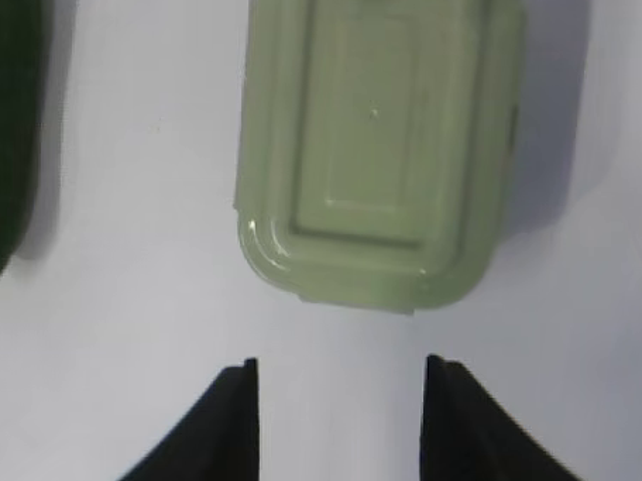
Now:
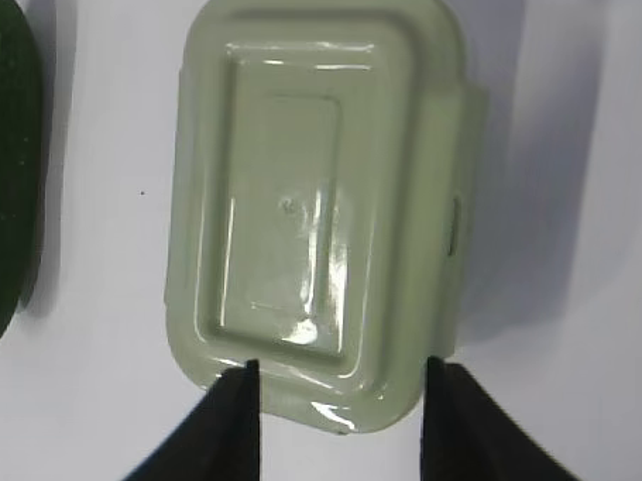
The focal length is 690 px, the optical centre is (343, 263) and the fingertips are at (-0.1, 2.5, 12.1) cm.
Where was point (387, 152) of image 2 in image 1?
[462, 65]
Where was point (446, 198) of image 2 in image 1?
[508, 106]
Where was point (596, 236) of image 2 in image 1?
[591, 143]
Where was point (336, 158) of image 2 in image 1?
[414, 72]
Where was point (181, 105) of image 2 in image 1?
[257, 26]
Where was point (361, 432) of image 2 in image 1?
[433, 307]
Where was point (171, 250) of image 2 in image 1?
[245, 160]
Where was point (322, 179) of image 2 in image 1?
[402, 92]
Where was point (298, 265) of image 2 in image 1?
[379, 167]
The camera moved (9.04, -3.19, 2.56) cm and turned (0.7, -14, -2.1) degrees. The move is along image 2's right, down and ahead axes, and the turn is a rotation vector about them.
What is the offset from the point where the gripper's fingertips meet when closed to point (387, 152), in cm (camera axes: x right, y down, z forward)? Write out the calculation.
Match in image 1: (462, 65)
Lens distortion: small
Without the rotation = (462, 65) rotated by (-0.7, 14, 2.1) degrees = (654, 67)
Parallax in x = 654 − 387 = 267 px
Pixels from centre = 654 − 343 = 311 px
Depth = (focal length × move right − pixels from centre × move ahead) ÷ parallax = (690 × 9.04 − 311 × 2.56) ÷ 267 = (6237.6 − 796.16) ÷ 267 = 5441.44 ÷ 267 = 20.4 cm
Right of the camera = (x − centre x) × depth ÷ focal length = (387 − 343) × 20.4 ÷ 690 = 1.3 cm
Down from the camera = (y − centre y) × depth ÷ focal length = (152 − 263) × 20.4 ÷ 690 = -3.3 cm
From the fingertips = (right, down, depth) − fingertips = (1.3, -3.3, 20.4) − (-0.1, 2.5, 12.1) = (1.4, -5.8, 8.3) cm
Would closing now pinch that exact spot? no
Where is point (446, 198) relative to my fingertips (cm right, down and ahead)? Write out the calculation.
Match in image 1: (508, 106)
Lens distortion: small
Without the rotation = (508, 106) rotated by (-0.7, 14, 2.1) degrees = (707, 110)
Parallax in x = 707 − 446 = 261 px
Pixels from centre = 707 − 343 = 364 px
Depth = (focal length × move right − pixels from centre × move ahead) ÷ parallax = (690 × 9.04 − 364 × 2.56) ÷ 261 = (6237.6 − 931.84) ÷ 261 = 5305.76 ÷ 261 = 20.3 cm
Right of the camera = (x − centre x) × depth ÷ focal length = (446 − 343) × 20.3 ÷ 690 = 3.0 cm
Down from the camera = (y − centre y) × depth ÷ focal length = (198 − 263) × 20.3 ÷ 690 = -1.9 cm
From the fingertips = (right, down, depth) − fingertips = (3.0, -1.9, 20.3) − (-0.1, 2.5, 12.1) = (3.1, -4.4, 8.2) cm
Would closing now pinch that exact spot? no
